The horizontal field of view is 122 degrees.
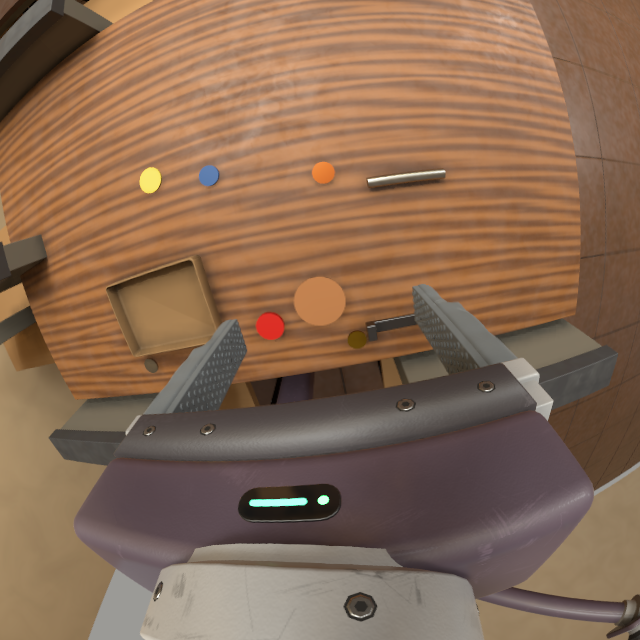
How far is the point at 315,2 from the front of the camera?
1.011 ft

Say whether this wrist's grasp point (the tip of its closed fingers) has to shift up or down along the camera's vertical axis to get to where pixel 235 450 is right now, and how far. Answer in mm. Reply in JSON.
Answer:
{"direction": "down", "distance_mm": 30}

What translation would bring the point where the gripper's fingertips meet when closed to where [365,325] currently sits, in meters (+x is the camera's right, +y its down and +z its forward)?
(0.079, 0.010, 0.357)

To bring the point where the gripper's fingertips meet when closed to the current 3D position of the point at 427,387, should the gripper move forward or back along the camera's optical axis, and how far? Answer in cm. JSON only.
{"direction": "back", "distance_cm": 11.6}

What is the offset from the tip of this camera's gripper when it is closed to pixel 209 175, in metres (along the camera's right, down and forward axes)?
(-0.188, -0.241, 0.252)

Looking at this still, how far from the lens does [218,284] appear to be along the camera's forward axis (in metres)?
0.518

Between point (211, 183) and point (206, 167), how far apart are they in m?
0.030

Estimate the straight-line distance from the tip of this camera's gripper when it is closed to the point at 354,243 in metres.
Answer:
0.329

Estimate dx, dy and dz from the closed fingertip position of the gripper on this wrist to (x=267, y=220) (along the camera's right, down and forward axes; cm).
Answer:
(-9.1, -16.4, 28.7)

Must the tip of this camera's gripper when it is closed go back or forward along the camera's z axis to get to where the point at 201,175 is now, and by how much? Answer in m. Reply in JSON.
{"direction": "forward", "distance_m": 0.252}

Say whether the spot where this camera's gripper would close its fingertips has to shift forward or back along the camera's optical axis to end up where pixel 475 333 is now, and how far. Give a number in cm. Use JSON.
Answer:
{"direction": "back", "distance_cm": 7.8}

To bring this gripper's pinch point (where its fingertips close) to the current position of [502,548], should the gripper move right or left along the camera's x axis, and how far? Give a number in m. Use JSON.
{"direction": "right", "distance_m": 0.024}

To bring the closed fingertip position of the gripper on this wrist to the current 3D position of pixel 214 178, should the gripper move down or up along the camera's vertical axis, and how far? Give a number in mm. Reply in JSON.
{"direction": "up", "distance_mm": 235}

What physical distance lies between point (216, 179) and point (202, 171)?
0.030 m

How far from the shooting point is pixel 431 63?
35.1 centimetres

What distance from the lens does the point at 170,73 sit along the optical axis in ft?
1.182

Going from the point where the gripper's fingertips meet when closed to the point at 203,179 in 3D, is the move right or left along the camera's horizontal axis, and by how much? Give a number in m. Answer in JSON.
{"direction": "left", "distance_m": 0.199}

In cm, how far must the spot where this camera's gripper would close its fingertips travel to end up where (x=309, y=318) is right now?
34.9

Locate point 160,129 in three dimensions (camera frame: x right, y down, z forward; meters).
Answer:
(-0.283, -0.338, 0.405)

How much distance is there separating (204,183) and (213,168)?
3.0 cm
